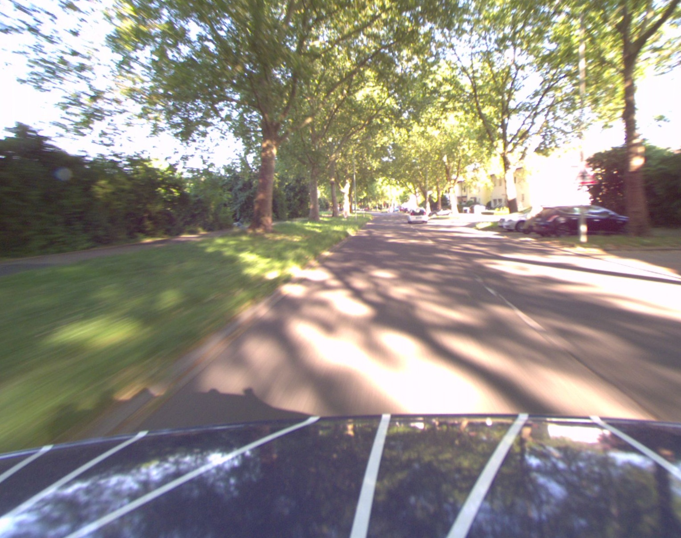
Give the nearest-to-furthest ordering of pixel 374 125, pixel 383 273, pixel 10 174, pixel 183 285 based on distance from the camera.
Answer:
pixel 183 285 < pixel 383 273 < pixel 10 174 < pixel 374 125

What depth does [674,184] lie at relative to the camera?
1766 cm

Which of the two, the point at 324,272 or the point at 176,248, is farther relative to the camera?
the point at 176,248

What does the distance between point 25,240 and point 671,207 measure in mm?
27590

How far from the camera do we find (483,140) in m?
34.2

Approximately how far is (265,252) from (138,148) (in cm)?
967

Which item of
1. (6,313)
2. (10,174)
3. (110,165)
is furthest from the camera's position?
(110,165)

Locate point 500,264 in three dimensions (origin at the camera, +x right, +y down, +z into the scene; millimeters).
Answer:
(4337, -114, 10487)

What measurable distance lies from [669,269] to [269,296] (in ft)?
29.4

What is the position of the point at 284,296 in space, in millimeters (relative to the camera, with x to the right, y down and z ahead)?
(-1011, 481, 8213)

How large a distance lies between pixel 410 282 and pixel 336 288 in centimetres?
158

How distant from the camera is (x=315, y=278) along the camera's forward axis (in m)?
9.77

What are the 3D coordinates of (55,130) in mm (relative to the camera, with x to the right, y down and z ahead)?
(-10420, -5247, 15818)

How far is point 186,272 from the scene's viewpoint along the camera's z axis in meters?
10.5

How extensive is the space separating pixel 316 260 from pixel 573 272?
280 inches

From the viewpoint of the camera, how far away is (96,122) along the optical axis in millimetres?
16837

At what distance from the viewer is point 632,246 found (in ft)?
39.6

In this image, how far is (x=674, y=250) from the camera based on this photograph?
11.3 m

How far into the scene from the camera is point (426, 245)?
51.9 ft

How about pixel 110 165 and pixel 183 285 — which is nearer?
pixel 183 285

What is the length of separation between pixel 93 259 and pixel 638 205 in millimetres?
17920

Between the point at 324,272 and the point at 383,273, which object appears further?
the point at 324,272

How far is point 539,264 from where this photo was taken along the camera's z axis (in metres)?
10.3
